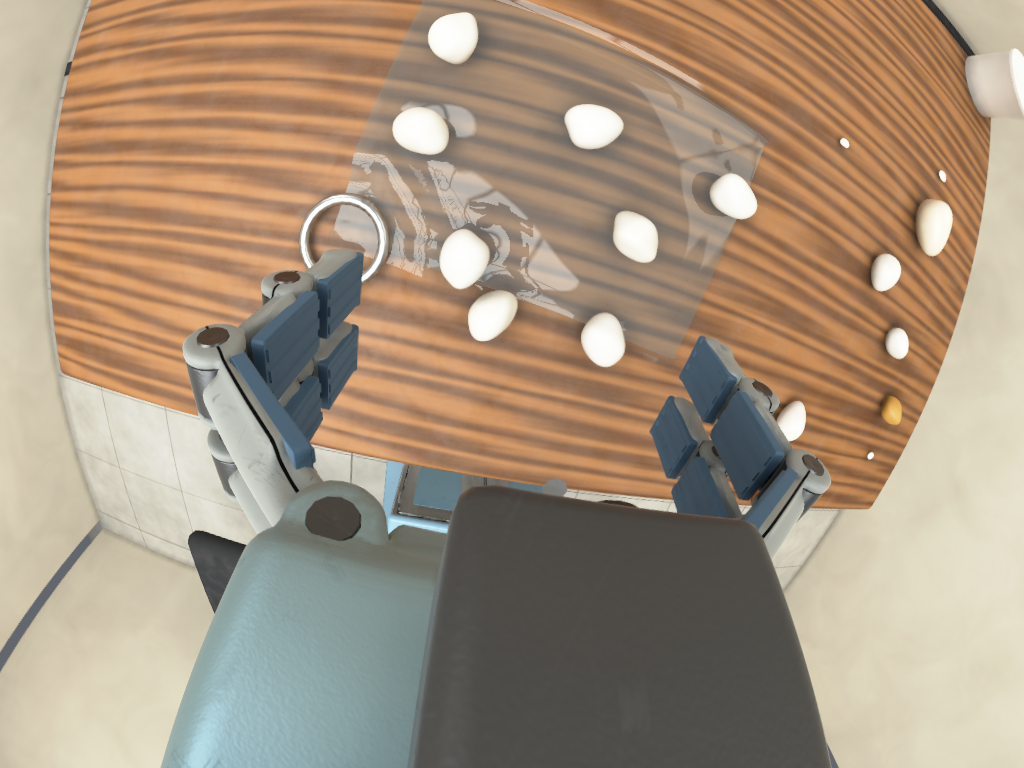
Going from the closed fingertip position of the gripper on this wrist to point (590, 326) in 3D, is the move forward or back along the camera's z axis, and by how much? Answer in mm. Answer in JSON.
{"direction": "forward", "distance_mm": 321}

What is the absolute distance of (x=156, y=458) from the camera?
4.484 feet

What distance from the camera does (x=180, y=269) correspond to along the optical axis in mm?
432

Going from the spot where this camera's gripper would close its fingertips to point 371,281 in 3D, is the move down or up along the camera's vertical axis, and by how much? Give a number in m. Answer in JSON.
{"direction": "up", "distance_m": 0.108}

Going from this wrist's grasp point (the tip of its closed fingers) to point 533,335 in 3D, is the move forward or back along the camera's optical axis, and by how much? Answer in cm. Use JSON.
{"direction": "forward", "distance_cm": 36.0}

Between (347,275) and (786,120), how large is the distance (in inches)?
23.73

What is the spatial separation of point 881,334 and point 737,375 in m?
0.73

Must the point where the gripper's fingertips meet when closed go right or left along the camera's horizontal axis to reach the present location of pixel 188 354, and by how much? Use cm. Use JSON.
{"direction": "left", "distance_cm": 7.0}

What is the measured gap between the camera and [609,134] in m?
0.38

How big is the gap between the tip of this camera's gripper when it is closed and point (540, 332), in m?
0.36

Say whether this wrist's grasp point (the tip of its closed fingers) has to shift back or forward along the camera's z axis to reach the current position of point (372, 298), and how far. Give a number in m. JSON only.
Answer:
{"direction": "forward", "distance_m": 0.327}

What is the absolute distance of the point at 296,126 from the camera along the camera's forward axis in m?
0.38

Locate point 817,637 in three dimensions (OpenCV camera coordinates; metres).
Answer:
(1.719, 1.427, 1.626)

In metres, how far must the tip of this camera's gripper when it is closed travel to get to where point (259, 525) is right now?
0.10

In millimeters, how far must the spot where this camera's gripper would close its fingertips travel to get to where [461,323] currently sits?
358

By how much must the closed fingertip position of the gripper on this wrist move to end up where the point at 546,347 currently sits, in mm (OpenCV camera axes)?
(38, -33, 367)

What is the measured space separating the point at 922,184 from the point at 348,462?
5.799 feet

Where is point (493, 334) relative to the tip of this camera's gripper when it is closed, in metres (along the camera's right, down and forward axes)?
(-0.024, -0.042, 0.308)

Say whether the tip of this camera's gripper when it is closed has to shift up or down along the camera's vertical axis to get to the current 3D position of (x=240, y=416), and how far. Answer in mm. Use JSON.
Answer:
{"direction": "down", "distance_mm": 18}

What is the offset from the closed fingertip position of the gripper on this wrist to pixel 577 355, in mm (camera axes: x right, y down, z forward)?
(78, -23, 374)
